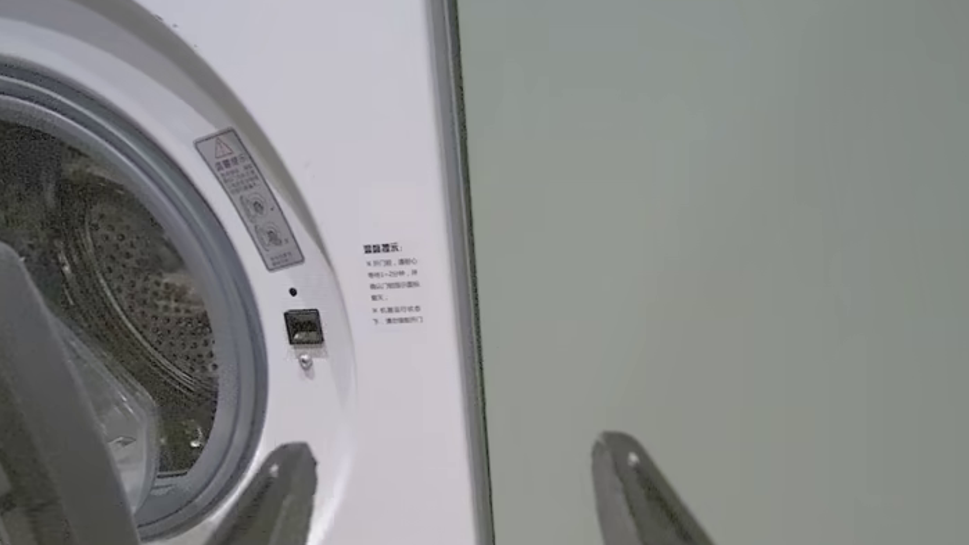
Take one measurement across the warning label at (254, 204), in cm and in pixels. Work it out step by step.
Actual size ≈ 8.2 cm
Edges: (214, 134), (290, 265)
Apparent size = √((290 - 214)² + (265 - 134)²) = 151 px
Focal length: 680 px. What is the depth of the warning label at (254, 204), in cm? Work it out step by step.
Distance = focal length × actual size / apparent size = 680 × 8.2 / 151 = 36.9 cm
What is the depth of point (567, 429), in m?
0.40
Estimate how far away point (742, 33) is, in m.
0.30
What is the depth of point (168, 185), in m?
0.39
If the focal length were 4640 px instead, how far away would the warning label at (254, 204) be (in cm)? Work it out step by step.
Distance = focal length × actual size / apparent size = 4640 × 8.2 / 151 = 252.0 cm
